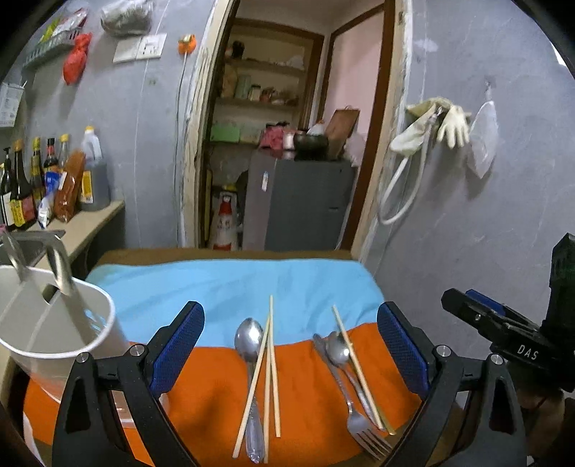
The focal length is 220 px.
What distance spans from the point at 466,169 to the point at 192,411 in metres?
0.90

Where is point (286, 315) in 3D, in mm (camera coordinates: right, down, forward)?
(-4, 98, 286)

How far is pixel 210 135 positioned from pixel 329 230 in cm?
117.9

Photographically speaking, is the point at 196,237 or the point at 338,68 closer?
the point at 196,237

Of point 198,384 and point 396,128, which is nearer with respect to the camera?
point 198,384

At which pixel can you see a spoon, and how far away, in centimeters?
(249, 341), 22.7 centimeters

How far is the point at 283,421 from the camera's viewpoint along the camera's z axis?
0.510 feet

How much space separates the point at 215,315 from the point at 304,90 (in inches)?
79.34

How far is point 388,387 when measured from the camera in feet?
0.65

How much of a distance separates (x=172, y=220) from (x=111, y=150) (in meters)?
0.33

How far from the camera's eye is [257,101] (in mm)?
1617

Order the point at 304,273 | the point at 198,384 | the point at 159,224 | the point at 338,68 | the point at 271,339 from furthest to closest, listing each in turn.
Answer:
1. the point at 338,68
2. the point at 159,224
3. the point at 304,273
4. the point at 271,339
5. the point at 198,384

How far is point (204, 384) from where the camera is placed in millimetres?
175

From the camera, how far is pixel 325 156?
126.3cm

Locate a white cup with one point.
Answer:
[54,323]

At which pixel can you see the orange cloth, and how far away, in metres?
(201, 395), 0.163 metres

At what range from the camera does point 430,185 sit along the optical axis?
2.321 ft

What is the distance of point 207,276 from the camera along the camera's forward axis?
0.30 metres

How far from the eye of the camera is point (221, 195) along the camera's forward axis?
1697 mm

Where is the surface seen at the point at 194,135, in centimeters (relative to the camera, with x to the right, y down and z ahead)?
(-28.6, -32.6, 56.8)
